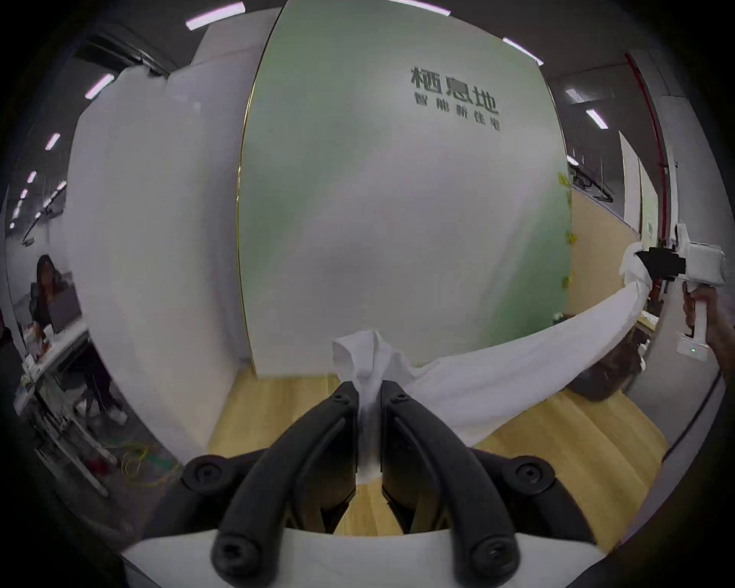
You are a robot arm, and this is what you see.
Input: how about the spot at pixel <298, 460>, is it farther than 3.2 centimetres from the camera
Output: Yep
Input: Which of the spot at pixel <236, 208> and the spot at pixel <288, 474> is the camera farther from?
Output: The spot at pixel <236, 208>
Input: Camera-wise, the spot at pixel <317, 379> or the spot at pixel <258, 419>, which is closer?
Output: The spot at pixel <258, 419>
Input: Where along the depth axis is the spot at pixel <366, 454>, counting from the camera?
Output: Approx. 8.8 centimetres
